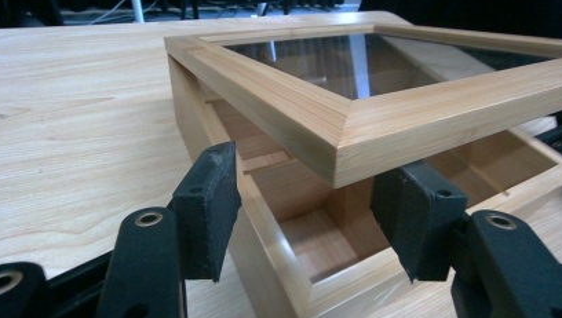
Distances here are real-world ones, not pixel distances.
Distance (the point at (386, 156), the point at (201, 132)): 14 centimeters
distance between the point at (334, 214) and the point at (193, 136): 12 centimeters
further back: the point at (201, 132) or the point at (121, 40): the point at (121, 40)
farther one between the point at (164, 200) and the point at (386, 156): the point at (164, 200)
the point at (69, 61) camera range: 35 centimeters
measured depth of the point at (334, 214): 23 centimeters
